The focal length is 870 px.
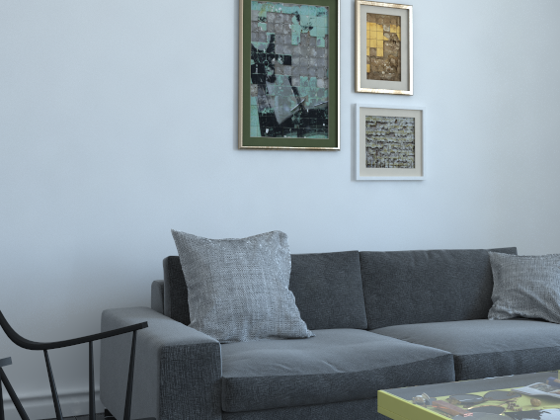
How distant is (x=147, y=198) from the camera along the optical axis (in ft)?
13.7

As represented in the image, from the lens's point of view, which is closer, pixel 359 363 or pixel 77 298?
pixel 359 363

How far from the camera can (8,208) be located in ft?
12.9

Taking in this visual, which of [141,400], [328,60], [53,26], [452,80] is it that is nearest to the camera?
[141,400]

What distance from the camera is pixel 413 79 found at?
471cm

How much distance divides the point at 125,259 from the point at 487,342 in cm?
169

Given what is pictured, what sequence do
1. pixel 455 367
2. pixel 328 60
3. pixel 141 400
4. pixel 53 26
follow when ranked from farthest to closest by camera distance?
pixel 328 60
pixel 53 26
pixel 455 367
pixel 141 400

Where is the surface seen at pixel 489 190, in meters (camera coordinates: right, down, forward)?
(1.20, -0.11, 4.91)

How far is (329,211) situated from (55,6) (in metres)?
1.68

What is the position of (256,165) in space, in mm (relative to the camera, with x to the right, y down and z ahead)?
(-117, -224, 4368)

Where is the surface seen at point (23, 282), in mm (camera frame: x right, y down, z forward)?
(-1131, 313, 3963)

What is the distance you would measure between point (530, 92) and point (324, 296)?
1.93 metres

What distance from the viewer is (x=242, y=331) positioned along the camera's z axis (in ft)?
11.8

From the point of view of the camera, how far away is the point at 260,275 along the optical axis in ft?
12.1

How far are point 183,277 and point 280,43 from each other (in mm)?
1337

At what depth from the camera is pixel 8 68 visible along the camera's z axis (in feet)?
12.8

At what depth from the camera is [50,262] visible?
13.1ft

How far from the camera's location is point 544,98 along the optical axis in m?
5.05

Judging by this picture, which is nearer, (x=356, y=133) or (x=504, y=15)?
(x=356, y=133)

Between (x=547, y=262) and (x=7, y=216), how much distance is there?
8.37ft

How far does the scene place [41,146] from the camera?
3.98m

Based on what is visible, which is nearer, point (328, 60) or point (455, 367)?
point (455, 367)

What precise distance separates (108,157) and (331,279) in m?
1.18
